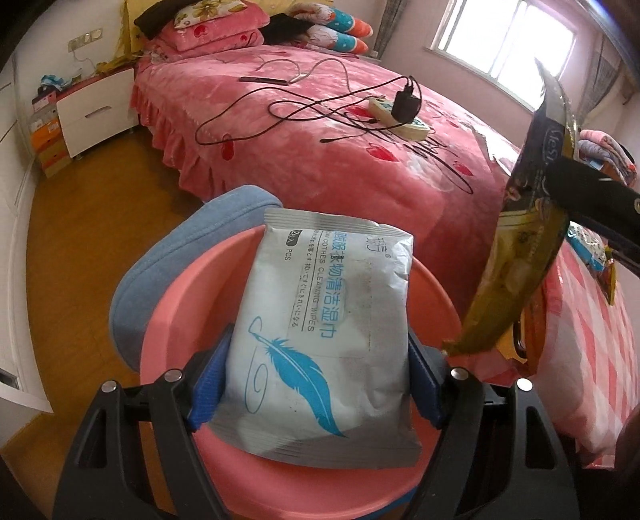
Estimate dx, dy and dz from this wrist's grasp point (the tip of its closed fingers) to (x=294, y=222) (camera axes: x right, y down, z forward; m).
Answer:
(-0.013, -0.058, 0.015)

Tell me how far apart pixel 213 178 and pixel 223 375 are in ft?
1.837

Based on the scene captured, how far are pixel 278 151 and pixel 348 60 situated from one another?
1523mm

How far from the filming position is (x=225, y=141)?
420 mm

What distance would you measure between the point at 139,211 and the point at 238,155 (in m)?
0.649

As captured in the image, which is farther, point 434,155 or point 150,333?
point 434,155

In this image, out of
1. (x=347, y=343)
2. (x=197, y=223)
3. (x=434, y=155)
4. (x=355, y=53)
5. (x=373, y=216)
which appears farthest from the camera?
(x=355, y=53)

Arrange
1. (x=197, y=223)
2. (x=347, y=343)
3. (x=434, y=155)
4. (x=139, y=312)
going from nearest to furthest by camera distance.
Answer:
(x=347, y=343) < (x=139, y=312) < (x=197, y=223) < (x=434, y=155)

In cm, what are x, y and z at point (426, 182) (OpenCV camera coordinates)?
(16.2, -11.6, 32.2)

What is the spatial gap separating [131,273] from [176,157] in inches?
25.11

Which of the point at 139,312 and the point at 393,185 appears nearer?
the point at 139,312

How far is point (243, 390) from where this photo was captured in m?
0.082

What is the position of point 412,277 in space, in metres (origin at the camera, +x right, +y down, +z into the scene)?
(0.081, 0.014, 0.195)

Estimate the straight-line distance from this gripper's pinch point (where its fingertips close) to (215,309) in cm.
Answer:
8.0

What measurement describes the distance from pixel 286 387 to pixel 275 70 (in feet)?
3.088

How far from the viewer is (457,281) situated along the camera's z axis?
0.862 feet

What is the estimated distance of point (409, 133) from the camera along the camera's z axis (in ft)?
1.494

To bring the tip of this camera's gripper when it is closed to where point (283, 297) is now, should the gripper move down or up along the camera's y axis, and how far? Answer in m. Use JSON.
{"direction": "up", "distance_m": 0.018}

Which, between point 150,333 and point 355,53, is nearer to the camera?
point 150,333

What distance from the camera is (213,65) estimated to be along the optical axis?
0.664m

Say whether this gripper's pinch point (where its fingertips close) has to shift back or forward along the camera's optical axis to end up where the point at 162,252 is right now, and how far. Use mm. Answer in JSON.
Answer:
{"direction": "forward", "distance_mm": 51}

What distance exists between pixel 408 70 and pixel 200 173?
110.10 inches

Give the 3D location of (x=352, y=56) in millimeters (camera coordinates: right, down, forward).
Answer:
(306, -1751, 1534)

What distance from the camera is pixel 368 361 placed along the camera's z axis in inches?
3.46

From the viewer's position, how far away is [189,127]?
50.5 cm

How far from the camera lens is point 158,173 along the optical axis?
2.922 ft

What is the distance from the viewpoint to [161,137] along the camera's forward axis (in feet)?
2.191
